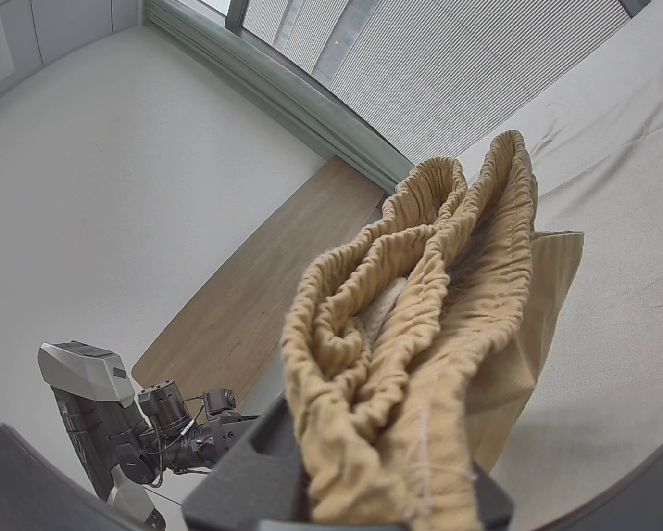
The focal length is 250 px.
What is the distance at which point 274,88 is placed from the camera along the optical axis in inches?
46.94

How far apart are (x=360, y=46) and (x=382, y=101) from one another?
31.5cm

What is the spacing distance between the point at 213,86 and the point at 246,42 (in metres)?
0.363

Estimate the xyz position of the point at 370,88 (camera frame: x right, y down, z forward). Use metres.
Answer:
(0.202, -0.935, 1.115)

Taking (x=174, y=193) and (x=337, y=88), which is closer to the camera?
(x=174, y=193)

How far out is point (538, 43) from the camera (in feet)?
1.770

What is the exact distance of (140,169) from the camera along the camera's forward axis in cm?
97.7

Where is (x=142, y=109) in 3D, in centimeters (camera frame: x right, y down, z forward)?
(-108.8, -83.2, 102.7)

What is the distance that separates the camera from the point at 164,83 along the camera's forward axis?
1.115 m

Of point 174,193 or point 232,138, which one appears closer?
point 174,193

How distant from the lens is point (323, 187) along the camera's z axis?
1.306 meters

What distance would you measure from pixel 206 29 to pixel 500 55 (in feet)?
5.399

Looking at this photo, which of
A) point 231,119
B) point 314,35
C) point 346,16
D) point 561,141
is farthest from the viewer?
point 231,119

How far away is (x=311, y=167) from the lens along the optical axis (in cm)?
141.6

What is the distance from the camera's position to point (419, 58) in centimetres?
86.4

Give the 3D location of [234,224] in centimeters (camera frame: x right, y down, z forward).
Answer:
(-46.1, -18.7, 112.6)

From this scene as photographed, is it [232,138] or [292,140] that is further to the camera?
[292,140]

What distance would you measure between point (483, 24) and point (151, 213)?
1.657m

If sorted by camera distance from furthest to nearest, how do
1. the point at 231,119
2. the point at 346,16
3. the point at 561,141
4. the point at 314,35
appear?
the point at 231,119
the point at 314,35
the point at 346,16
the point at 561,141

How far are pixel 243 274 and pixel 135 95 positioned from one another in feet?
4.174

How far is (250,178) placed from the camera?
1.227m

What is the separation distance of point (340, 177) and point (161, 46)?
163.8cm

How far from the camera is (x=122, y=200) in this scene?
0.910 m
